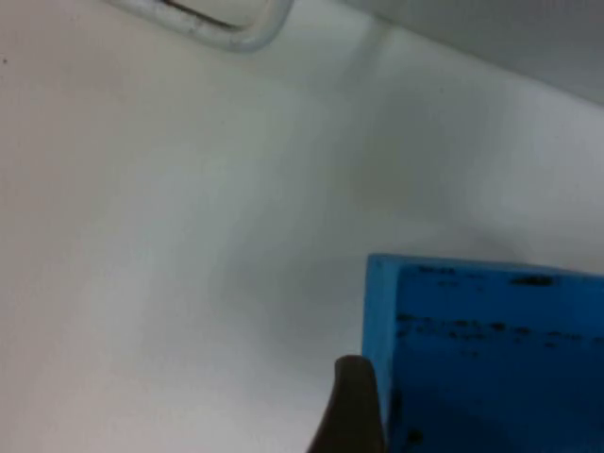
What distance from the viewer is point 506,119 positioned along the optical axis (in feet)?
0.577

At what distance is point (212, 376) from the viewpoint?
6.94 inches

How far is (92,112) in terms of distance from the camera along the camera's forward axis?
0.582 feet

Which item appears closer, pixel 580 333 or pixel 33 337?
pixel 580 333

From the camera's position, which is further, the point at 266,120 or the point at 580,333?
the point at 266,120

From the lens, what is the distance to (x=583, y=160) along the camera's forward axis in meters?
0.176

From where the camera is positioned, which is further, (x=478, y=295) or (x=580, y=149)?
(x=580, y=149)

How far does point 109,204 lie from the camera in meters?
0.177

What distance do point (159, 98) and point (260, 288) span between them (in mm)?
66

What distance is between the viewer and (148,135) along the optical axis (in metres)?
0.177

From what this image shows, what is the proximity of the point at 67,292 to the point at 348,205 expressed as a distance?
9.0 cm

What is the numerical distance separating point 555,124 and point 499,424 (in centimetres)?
10.1

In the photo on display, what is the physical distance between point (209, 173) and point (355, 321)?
64 mm

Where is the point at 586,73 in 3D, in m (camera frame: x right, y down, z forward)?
(0.086, -0.052, 0.176)

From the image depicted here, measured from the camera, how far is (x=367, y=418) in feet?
0.299

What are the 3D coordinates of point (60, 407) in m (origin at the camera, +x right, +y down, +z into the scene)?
(-0.073, 0.050, 0.177)

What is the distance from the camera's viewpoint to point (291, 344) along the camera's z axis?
176 millimetres
